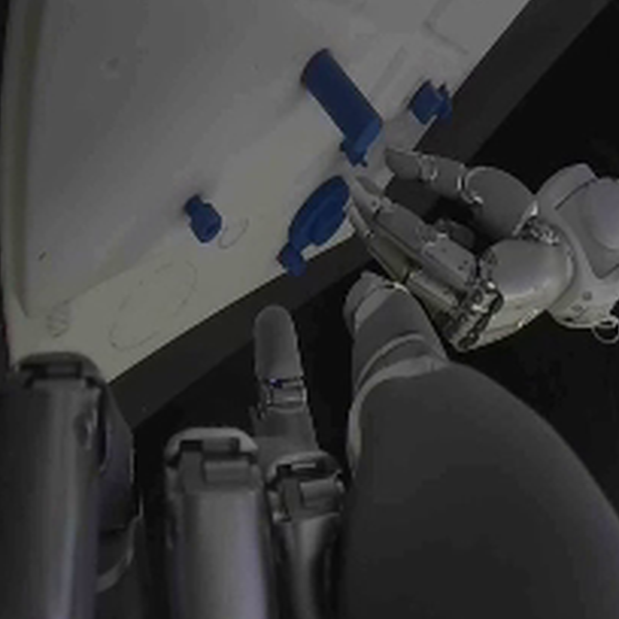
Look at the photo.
From where the picture was taken, point column 317, row 229 is about 32.3 centimeters away.
In this image, the depth of point column 232, row 53 is roughly 13.2 centimeters.
The range offset of point column 56, row 335 beyond point column 71, row 138 is 7.0 centimeters.
In this photo, of point column 508, row 19 and point column 280, row 201, the one closer to the camera is point column 280, row 201.
Relative to the camera, point column 177, row 50 sits at a depth of 11.4 centimeters.
